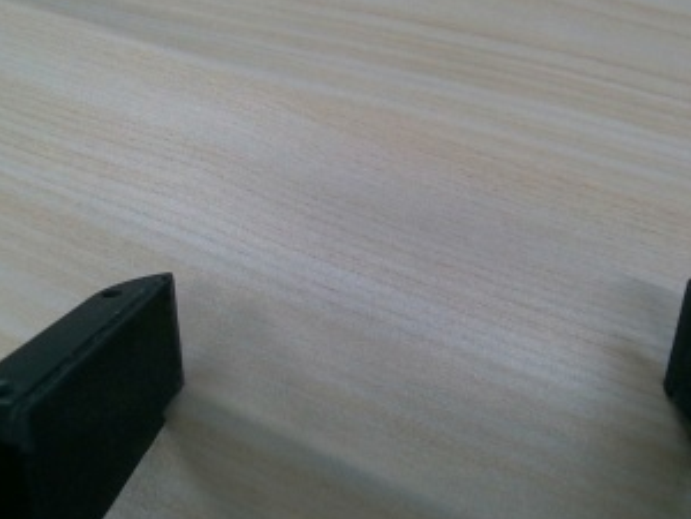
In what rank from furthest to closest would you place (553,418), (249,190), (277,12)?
1. (277,12)
2. (249,190)
3. (553,418)

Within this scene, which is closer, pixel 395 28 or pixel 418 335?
pixel 418 335

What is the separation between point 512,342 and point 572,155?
1.91 inches

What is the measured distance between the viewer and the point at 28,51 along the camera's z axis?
139 mm

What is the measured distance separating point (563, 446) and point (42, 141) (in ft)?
0.44

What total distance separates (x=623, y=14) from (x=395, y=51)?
2.55 inches

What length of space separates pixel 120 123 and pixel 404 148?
7.0cm

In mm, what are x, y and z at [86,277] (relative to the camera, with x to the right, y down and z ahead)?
(-55, 4, 108)

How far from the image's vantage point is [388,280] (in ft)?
0.34

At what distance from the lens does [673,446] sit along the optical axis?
0.08 metres

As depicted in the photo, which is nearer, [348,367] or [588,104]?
[348,367]

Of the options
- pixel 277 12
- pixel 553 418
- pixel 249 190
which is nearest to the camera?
pixel 553 418

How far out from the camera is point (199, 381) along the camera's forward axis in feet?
0.32

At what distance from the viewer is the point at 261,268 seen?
10.7 cm

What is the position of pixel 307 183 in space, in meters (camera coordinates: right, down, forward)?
(-0.009, -0.017, 0.115)

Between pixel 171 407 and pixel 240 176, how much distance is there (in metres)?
0.05

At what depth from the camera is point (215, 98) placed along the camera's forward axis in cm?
12.8

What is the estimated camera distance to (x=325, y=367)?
97 mm

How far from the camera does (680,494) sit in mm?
78

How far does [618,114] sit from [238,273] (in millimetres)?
98

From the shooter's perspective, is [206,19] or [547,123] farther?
[206,19]

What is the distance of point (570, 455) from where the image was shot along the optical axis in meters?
0.09

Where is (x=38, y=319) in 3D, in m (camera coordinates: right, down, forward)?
(-0.063, 0.012, 0.105)
